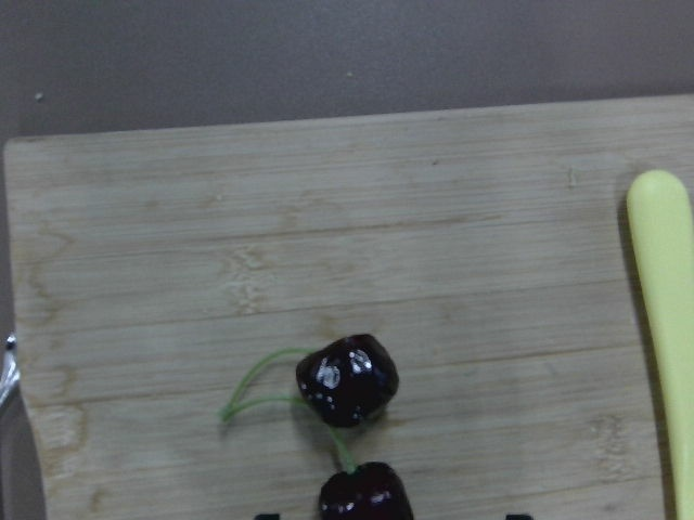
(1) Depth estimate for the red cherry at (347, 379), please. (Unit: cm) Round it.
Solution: 15
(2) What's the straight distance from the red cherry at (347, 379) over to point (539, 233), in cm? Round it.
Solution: 9
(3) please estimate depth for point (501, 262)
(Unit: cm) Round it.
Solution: 18
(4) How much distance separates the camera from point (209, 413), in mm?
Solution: 166
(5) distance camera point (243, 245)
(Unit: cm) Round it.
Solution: 17
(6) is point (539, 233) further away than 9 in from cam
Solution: no
